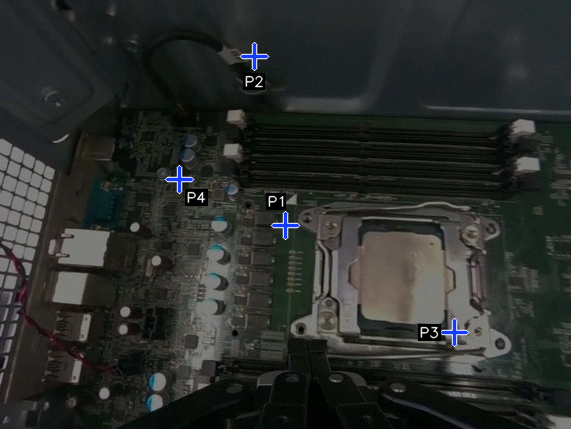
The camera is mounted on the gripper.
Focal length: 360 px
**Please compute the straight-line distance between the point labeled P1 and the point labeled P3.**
approximately 9.5 cm

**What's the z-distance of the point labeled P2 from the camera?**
approximately 16.9 cm

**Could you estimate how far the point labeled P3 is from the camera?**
approximately 16.2 cm

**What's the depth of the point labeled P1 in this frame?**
approximately 18.7 cm

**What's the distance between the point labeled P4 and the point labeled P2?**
approximately 7.6 cm

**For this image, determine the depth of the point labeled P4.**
approximately 19.8 cm

